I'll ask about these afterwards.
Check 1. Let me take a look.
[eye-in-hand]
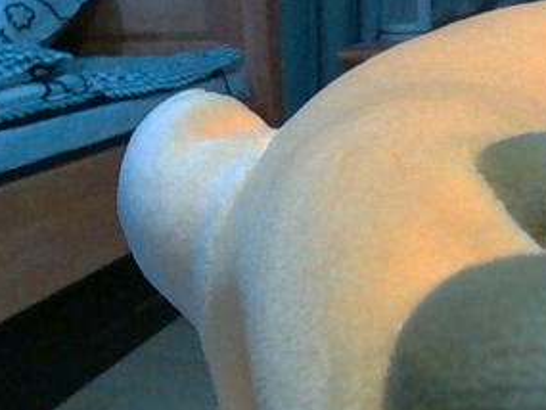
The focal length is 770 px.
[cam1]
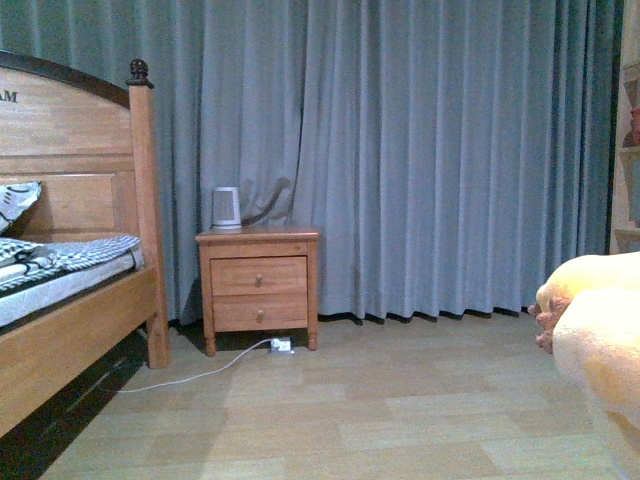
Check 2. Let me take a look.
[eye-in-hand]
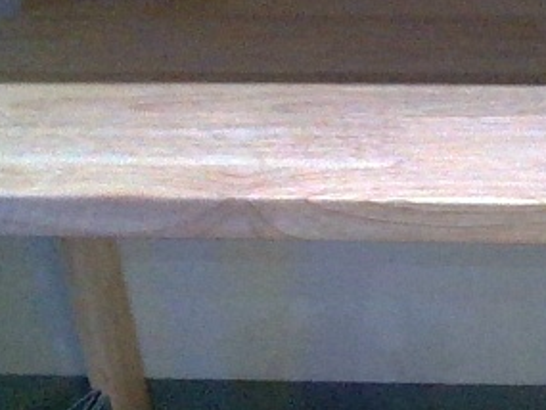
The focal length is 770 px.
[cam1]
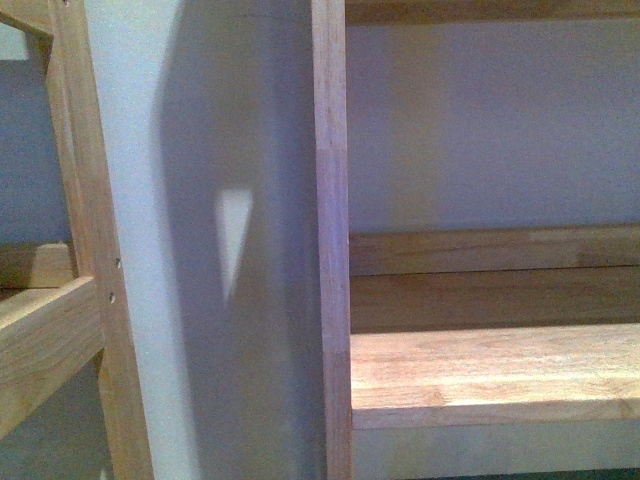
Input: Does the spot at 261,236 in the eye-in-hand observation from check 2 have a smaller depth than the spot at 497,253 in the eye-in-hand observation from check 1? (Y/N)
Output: N
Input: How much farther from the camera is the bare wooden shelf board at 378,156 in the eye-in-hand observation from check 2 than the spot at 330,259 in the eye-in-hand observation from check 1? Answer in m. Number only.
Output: 0.205
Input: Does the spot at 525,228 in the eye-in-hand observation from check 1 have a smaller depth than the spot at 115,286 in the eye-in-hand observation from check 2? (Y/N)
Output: Y
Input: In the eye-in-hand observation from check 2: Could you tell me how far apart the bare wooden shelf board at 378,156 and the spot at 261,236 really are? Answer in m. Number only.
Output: 0.053
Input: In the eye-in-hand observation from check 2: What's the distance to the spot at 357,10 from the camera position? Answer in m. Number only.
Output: 0.453
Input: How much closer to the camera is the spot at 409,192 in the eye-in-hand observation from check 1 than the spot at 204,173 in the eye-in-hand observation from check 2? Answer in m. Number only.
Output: 0.199
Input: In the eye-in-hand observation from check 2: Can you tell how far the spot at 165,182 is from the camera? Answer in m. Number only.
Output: 0.267
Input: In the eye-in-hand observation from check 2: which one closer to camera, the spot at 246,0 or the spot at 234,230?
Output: spot at 234,230
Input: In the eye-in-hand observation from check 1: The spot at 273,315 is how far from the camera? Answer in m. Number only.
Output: 0.072
